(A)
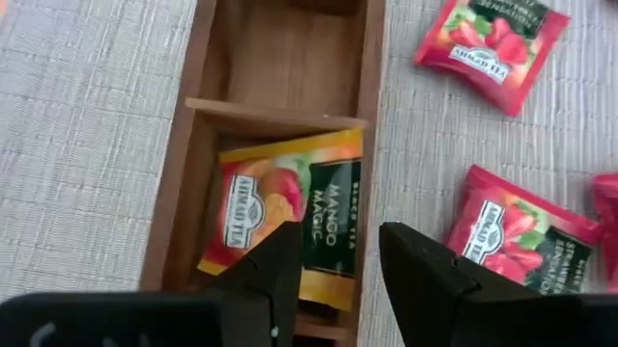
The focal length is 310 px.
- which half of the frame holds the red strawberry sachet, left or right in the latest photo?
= right
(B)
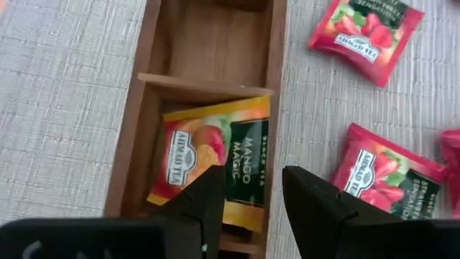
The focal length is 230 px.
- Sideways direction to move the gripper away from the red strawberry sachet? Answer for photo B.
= left
